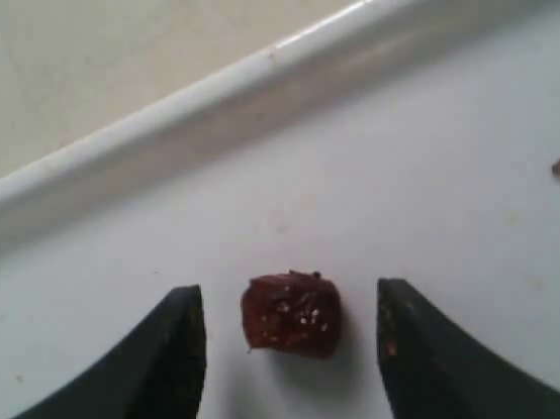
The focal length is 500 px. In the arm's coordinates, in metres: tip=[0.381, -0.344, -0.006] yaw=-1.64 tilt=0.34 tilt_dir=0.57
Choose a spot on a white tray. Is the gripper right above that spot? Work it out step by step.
White tray: pixel (386, 143)
Where the gripper would land: (289, 319)
Gap right in the image ≈ 0.022 m
Gap up in the image ≈ 0.042 m
Image right, in the arm's axes = (cos(yaw), sin(yaw)) = (cos(-1.64), sin(-1.64)) = (-0.069, -0.998)
Image up, in the arm's axes = (-sin(yaw), cos(yaw)) = (0.998, -0.069)
Move = gap right × image right + gap up × image up = 0.022 × (-0.069, -0.998) + 0.042 × (0.998, -0.069) = (0.040, -0.025) m
New position = tip + move = (0.381, -0.344) + (0.040, -0.025) = (0.421, -0.369) m
Length of the move = √(0.040² + (-0.025)²) = 0.047 m
Lined up (within 0.02 m)? 0.047 ≥ 0.02, so no
